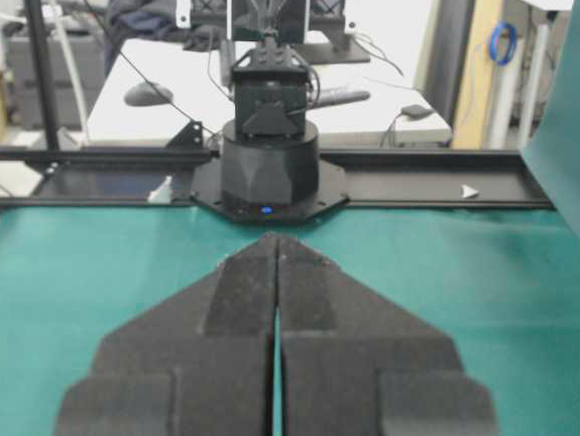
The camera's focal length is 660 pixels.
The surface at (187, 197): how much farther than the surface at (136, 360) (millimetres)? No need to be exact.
736 mm

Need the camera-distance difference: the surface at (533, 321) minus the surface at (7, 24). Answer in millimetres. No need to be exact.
-2566 mm

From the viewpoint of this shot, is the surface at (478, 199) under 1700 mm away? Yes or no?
yes

